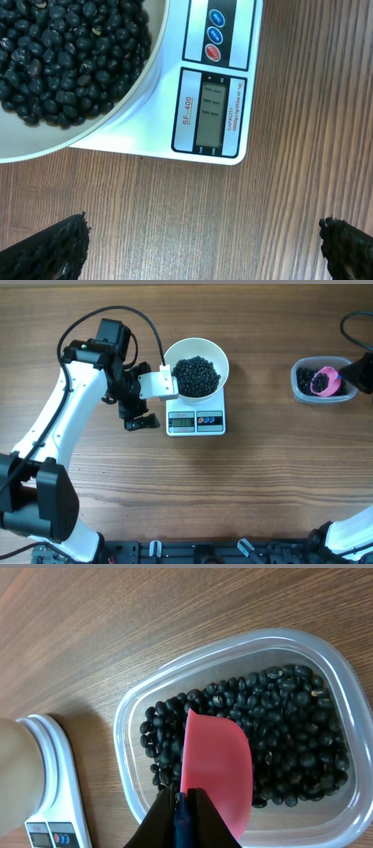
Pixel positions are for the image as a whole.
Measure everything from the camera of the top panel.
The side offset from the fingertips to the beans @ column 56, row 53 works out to 102 mm to the left.
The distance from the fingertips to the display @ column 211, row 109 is 124 mm.
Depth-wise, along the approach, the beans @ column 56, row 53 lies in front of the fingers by 102 mm.
